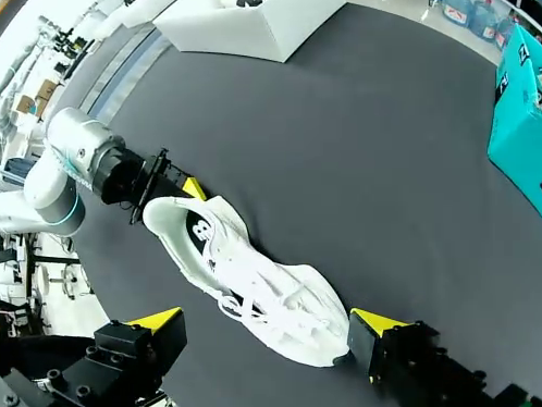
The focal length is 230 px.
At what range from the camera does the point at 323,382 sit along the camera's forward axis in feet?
0.77

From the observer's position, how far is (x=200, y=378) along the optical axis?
0.950 feet

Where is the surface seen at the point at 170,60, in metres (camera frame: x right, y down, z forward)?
(-0.292, -0.436, 0.536)

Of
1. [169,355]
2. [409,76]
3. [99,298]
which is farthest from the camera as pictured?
[99,298]

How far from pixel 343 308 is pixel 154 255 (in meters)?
0.33

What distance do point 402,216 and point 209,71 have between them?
0.48 m

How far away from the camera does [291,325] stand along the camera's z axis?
8.13 inches

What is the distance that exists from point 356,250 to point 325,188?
3.61 inches

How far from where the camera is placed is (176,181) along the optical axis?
0.32 metres

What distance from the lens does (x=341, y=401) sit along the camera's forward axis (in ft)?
0.71

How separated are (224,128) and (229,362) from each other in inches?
15.31

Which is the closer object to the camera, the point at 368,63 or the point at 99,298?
the point at 368,63

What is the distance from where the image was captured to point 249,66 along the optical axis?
411 mm

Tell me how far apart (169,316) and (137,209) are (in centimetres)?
29.6

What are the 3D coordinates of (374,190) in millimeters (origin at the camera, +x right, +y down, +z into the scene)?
(137, -19, 281)

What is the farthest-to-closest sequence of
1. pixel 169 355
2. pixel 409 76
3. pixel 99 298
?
1. pixel 99 298
2. pixel 409 76
3. pixel 169 355

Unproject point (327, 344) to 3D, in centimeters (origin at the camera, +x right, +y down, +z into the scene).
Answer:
(6.0, 14.6, 20.2)

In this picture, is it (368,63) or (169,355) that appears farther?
(368,63)

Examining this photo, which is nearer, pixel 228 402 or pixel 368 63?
pixel 228 402

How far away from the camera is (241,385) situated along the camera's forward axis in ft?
0.88

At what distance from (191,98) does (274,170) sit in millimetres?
279

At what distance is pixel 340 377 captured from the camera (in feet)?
0.76

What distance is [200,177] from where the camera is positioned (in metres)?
0.38
